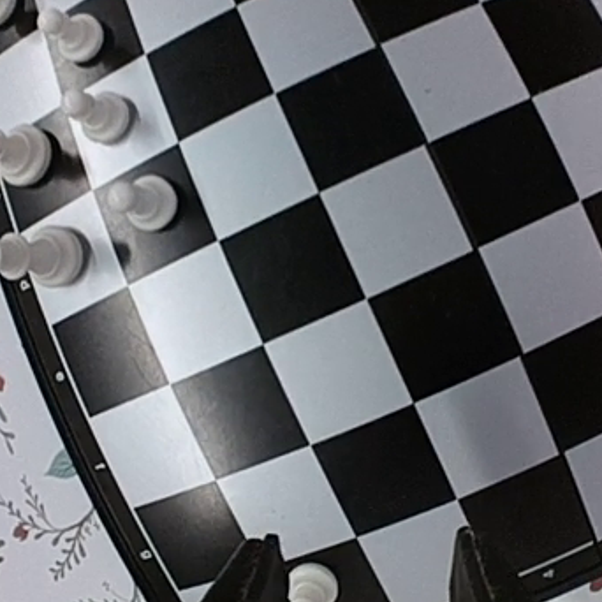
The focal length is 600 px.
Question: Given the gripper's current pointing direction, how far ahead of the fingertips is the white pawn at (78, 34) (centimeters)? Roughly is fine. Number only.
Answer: 11

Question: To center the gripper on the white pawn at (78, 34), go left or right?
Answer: left

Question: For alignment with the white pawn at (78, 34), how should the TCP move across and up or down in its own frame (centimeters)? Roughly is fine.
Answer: left by 9 and up by 8

